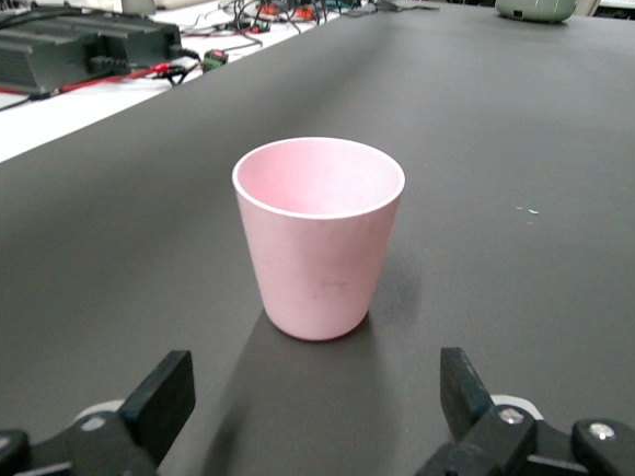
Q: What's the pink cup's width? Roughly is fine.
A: Approximately 64 millimeters.
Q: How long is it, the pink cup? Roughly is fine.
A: I'd guess 99 millimeters.
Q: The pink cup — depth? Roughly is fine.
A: Depth: 230 millimeters.
